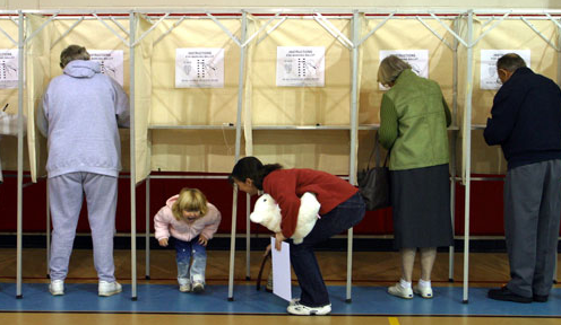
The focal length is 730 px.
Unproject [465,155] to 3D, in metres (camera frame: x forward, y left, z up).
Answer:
(4.48, -1.12, 0.04)

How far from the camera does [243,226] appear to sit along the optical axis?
19.8 ft

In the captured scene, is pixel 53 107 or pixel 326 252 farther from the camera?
pixel 326 252

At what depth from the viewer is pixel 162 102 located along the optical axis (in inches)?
193

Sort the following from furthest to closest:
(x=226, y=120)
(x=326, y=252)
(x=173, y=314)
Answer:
(x=326, y=252)
(x=226, y=120)
(x=173, y=314)

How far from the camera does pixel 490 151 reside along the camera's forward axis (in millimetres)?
4998

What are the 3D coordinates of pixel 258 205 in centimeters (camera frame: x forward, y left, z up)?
(410, 12, -24)

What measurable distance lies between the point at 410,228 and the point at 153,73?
1.96 meters

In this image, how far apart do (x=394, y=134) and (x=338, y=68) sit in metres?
0.70

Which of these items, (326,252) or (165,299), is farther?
(326,252)

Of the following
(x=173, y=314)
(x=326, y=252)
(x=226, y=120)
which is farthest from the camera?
(x=326, y=252)

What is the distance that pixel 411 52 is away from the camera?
489 cm

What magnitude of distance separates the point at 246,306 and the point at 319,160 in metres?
1.17

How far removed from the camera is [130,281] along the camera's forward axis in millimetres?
4920

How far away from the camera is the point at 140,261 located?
18.2ft

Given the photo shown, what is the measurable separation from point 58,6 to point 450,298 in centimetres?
384

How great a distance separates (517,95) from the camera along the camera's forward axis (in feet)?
14.2

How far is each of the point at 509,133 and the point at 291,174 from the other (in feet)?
4.46

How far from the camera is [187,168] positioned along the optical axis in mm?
5025

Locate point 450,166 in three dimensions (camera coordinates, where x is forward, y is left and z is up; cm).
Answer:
(508, -117, -3)

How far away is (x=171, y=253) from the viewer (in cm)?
580

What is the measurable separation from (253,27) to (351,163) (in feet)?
3.44
